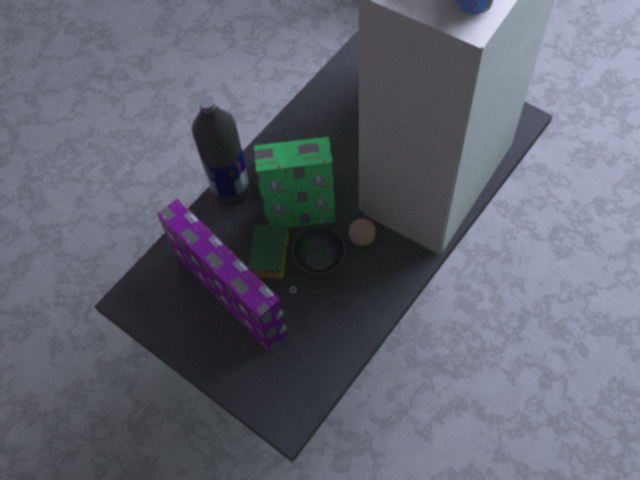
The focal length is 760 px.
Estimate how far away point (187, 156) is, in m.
2.576
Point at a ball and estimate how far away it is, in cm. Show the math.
Location: (362, 232)
Edge pixels: (349, 232), (375, 232)
Span in the image = 375 − 349 = 26 px
Real span ≈ 5.4 cm
Depth = focal length × real span ÷ span in the image = 760 × 5.4 ÷ 26 = 157.8 cm
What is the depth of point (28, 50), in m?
2.839
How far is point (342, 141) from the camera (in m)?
1.752
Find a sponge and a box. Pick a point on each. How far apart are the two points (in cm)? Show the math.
Sponge: at (269, 251), depth ≈ 158.0 cm
Box: at (296, 182), depth ≈ 149.7 cm
Gap in the image plane ≈ 14.9 cm
Depth gap = 158.0 − 149.7 = 8.3 cm
Straight-line distance = √(gap in the image plane² + depth gap²) = √(14.9² + 8.3²) = 17.1 cm
